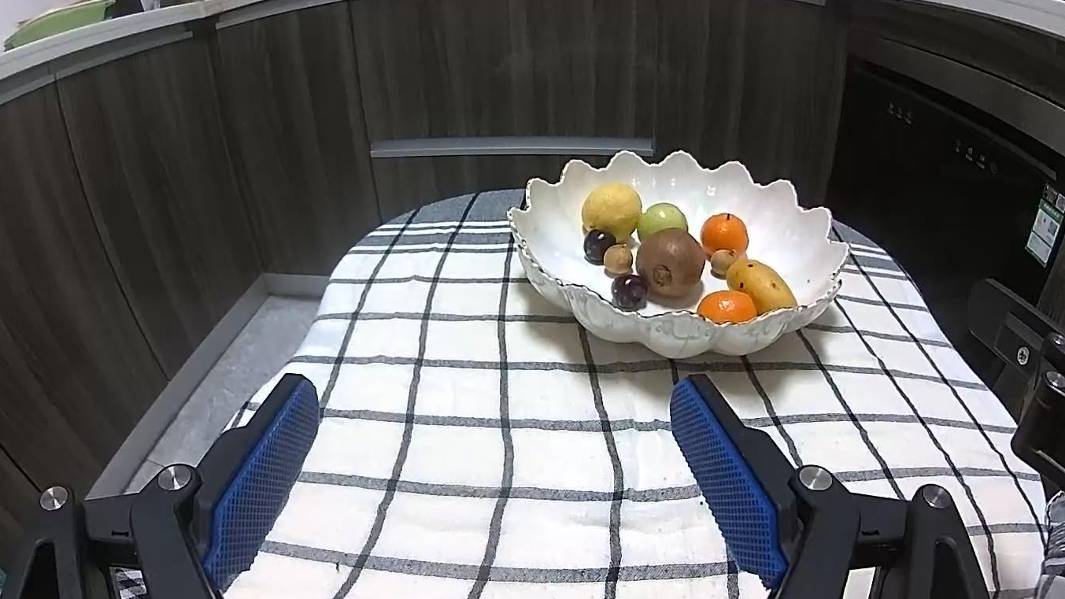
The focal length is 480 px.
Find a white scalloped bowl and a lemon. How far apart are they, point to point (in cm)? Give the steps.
White scalloped bowl: at (785, 235), depth: about 39.3 cm
Lemon: at (611, 207), depth: about 42.7 cm
Offset across the image: about 16.9 cm
Depth offset = 42.7 - 39.3 = 3.4 cm
Distance = sqrt(offset across the image^2 + depth offset^2) = sqrt(16.9^2 + 3.4^2) = 17.2 cm
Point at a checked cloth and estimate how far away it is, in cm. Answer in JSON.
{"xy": [493, 545], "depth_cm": 21.1}
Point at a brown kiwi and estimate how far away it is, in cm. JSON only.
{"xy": [672, 256], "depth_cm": 35.3}
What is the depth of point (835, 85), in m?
0.76
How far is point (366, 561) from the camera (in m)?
0.20
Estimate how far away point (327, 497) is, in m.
0.24
